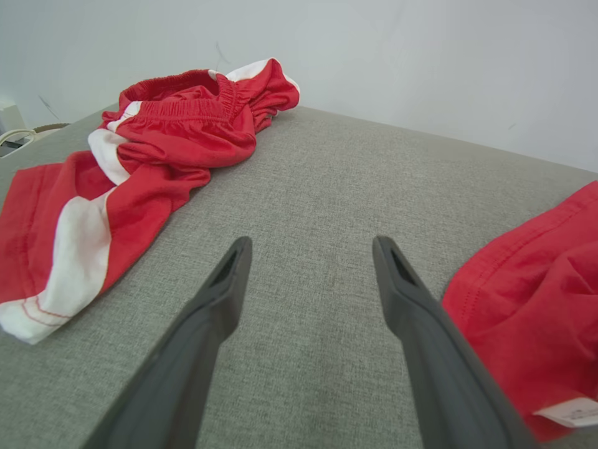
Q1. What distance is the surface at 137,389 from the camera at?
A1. 6.0 cm

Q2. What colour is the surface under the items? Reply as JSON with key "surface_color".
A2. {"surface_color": "grey"}

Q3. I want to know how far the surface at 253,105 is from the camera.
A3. 31.7 cm

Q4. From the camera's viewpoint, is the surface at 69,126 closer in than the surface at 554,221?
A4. nope

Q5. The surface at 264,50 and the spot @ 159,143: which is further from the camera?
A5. the surface at 264,50

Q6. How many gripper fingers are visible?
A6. Two

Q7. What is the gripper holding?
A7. Nothing

